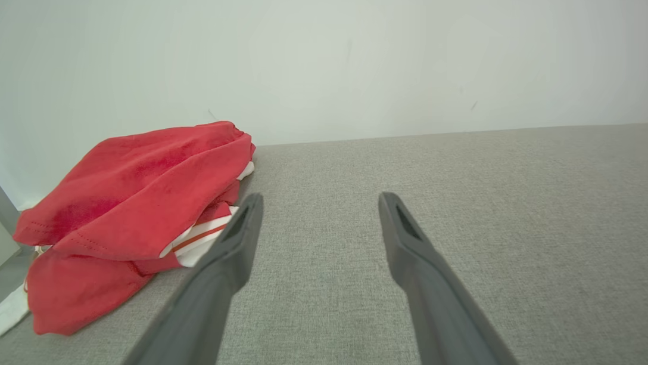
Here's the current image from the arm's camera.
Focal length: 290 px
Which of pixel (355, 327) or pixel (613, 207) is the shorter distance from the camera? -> pixel (355, 327)
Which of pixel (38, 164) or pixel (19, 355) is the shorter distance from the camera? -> pixel (19, 355)
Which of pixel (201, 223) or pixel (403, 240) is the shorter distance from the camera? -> pixel (403, 240)
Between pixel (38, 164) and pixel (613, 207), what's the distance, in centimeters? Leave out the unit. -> 107.5
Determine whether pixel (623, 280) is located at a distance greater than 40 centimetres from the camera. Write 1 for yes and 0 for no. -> 0
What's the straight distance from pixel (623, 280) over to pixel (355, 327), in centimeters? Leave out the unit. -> 19.2
